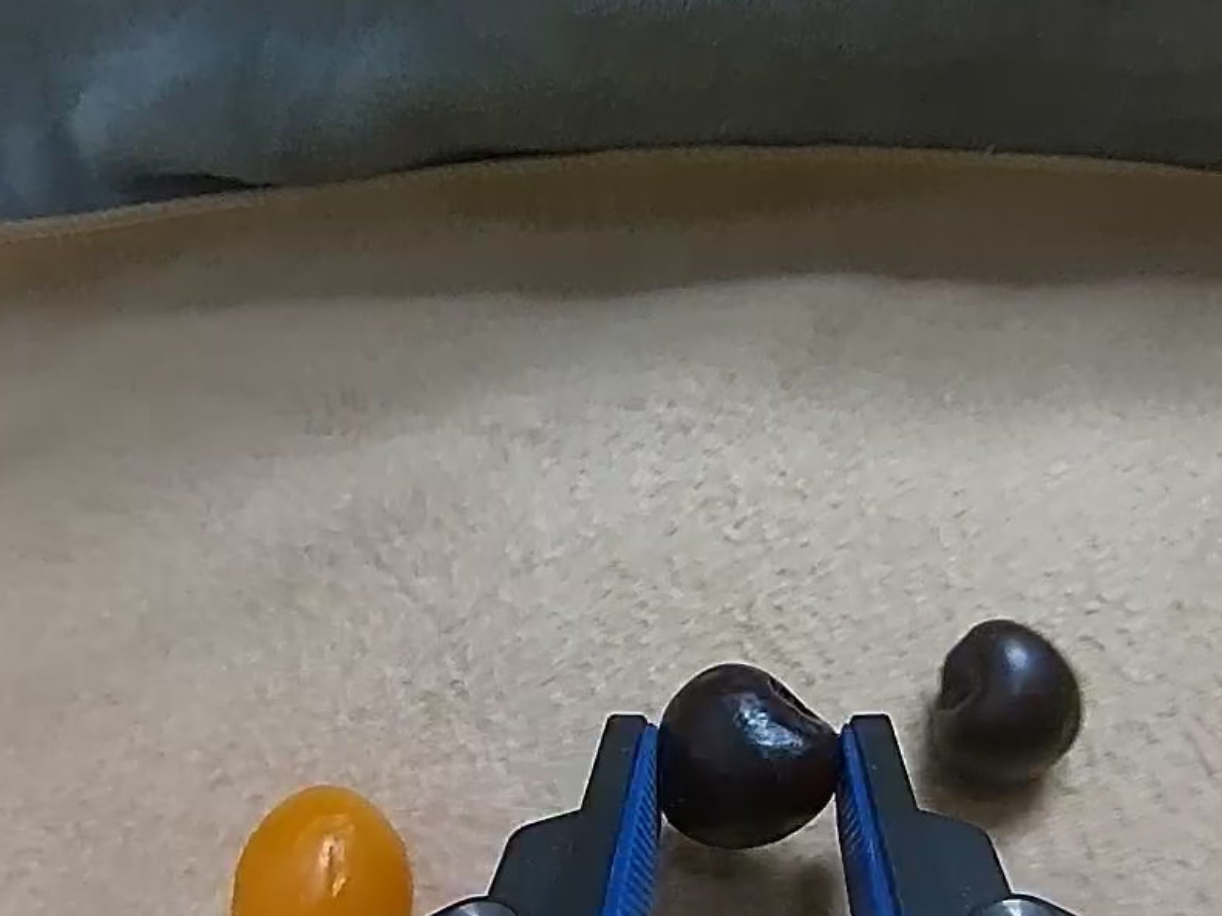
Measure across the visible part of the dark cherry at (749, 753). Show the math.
True span ≈ 2.4 cm
Edges: (749, 666), (749, 848)
Span in the image = 848 − 666 = 182 px
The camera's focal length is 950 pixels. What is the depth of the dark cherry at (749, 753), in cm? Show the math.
Depth = focal length × true span / span in the image = 950 × 2.4 / 182 = 12.5 cm
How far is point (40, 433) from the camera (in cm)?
15.4
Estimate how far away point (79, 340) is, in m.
0.168
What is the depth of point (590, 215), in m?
0.206
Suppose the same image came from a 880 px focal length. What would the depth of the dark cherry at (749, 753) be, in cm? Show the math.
Depth = focal length × true span / span in the image = 880 × 2.4 / 182 = 11.6 cm
